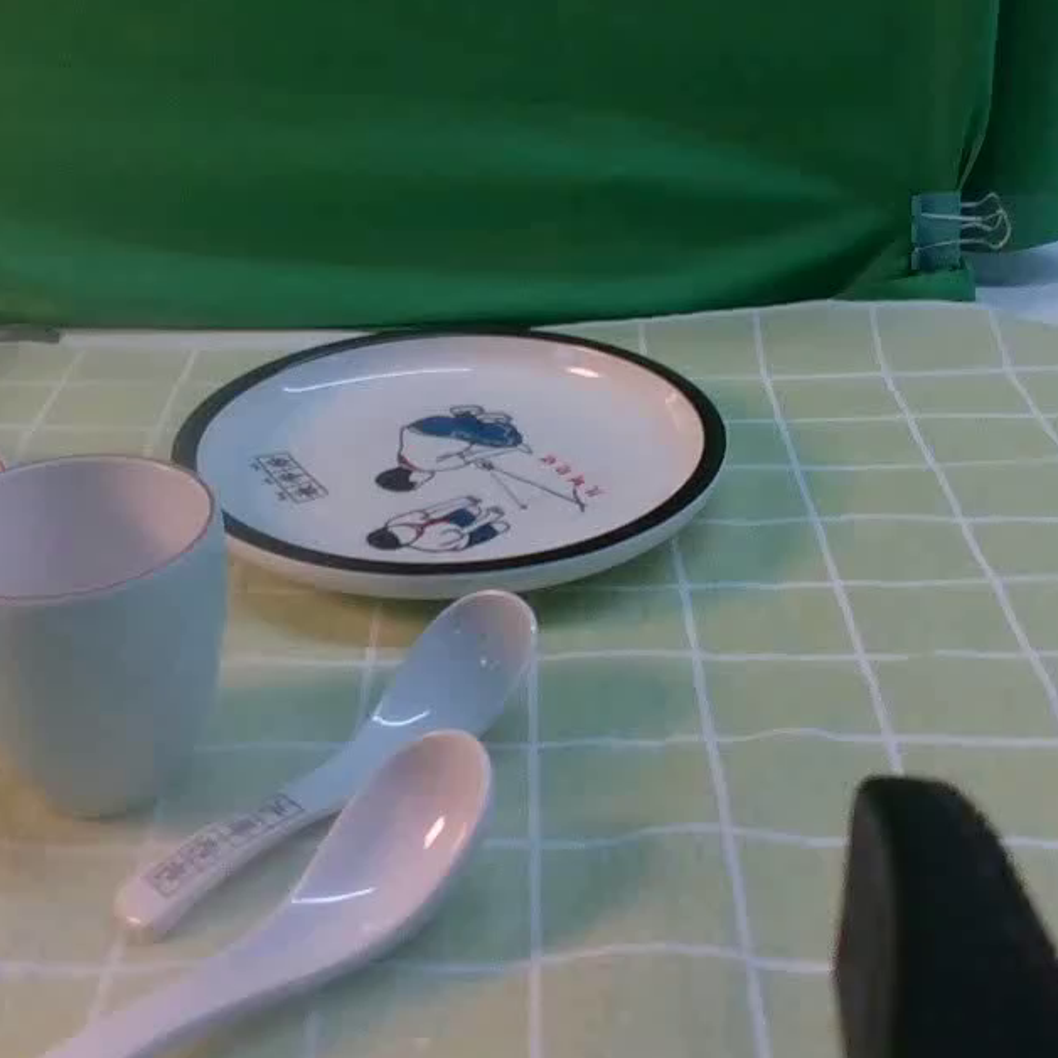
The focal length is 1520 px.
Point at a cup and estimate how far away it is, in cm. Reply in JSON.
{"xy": [68, 548], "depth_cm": 40.4}
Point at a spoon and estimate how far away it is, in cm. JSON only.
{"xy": [472, 654], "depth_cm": 41.8}
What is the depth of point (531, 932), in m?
0.35
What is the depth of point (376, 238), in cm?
67.0
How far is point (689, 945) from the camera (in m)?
0.34
